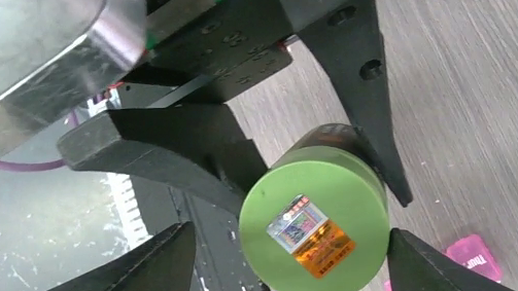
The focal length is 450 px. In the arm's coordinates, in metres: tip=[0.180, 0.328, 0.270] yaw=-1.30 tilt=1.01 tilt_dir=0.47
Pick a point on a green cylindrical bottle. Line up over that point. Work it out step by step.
Green cylindrical bottle: pixel (313, 218)
Where the gripper would land: (286, 234)
Error right in the picture ≈ 0.010 m
Error up in the picture ≈ 0.006 m
Picture right, in the arm's axes = (cos(yaw), sin(yaw)) = (cos(-1.30), sin(-1.30)) = (0.267, -0.964)
Picture up, in the arm's axes = (-sin(yaw), cos(yaw)) = (0.964, 0.267)
Move = error right × picture right + error up × picture up = 0.010 × (0.267, -0.964) + 0.006 × (0.964, 0.267) = (0.008, -0.008) m
Goal = tip + move = (0.180, 0.328) + (0.008, -0.008) = (0.188, 0.320) m
Distance to move = √(0.008² + (-0.008)²) = 0.011 m
Lined up before moving (within 0.02 m)? 0.011 < 0.02, so yes
